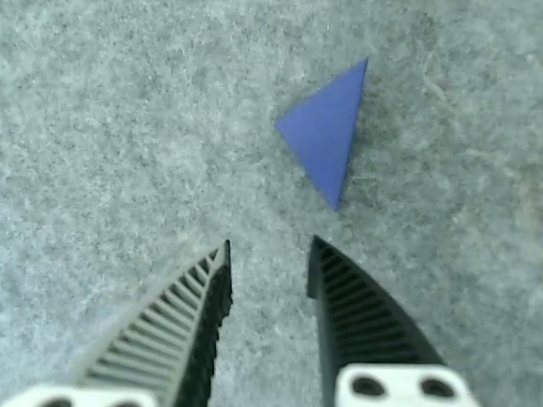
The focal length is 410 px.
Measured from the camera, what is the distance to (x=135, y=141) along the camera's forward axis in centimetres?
19.1

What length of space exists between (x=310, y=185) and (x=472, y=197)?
75 mm

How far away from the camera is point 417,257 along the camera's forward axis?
19.2cm

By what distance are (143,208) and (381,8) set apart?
0.141m

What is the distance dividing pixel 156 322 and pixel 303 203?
0.110m

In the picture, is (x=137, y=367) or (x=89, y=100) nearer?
(x=137, y=367)

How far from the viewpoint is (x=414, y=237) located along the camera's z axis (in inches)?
7.54

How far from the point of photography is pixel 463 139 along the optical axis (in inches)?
7.42

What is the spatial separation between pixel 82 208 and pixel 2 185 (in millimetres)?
38

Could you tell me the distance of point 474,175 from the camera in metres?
0.190

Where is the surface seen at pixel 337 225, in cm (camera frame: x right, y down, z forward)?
(3.1, 1.0, 19.2)

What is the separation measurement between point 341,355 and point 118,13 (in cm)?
17.6

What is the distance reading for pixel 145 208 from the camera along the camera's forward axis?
0.194 meters

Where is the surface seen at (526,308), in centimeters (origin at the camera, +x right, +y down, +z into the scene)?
(11.8, 4.9, 19.3)

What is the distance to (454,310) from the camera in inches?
7.62

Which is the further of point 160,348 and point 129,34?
point 129,34

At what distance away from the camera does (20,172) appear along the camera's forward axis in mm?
193

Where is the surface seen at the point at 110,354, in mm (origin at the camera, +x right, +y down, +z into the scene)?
(-33, 30, 85)

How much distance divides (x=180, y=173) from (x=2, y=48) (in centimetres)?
9.8

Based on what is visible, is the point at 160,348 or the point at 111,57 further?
the point at 111,57

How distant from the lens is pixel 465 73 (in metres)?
0.187
